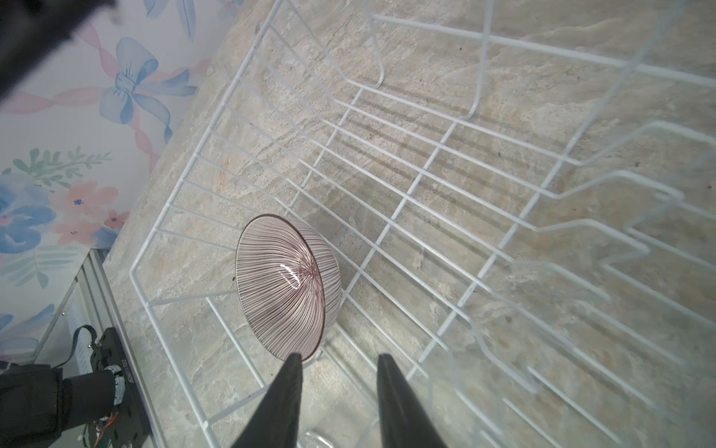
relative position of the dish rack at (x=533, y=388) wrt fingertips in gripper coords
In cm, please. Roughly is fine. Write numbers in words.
fourteen centimetres to the right; nine centimetres down; five centimetres forward
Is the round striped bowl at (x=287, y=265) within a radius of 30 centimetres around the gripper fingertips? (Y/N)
Y
